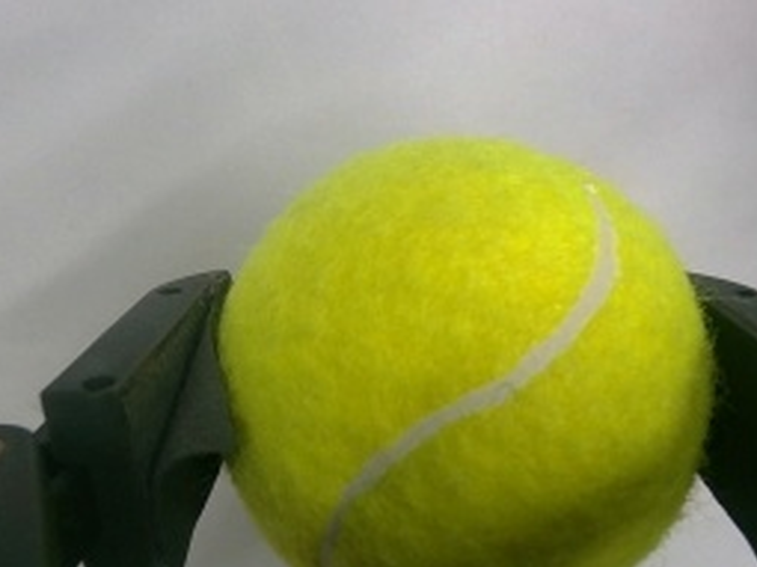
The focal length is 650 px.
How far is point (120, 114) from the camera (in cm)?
13.3
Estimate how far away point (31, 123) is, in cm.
12.8
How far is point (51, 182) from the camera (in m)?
0.130
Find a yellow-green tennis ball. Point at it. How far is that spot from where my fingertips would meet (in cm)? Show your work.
Where the fingertips would meet: pixel (450, 328), depth ≈ 10.8 cm
Yellow-green tennis ball: pixel (467, 348), depth ≈ 5.7 cm
Ahead = object depth − fingertip depth = 5.7 − 10.8 = -5.1 cm
Right of the fingertips ≈ -0.1 cm
Down from the fingertips ≈ 0.4 cm
Distance = √(ahead² + right² + down²) = √((-5.1)² + (-0.1)² + 0.4²) = 5.1 cm
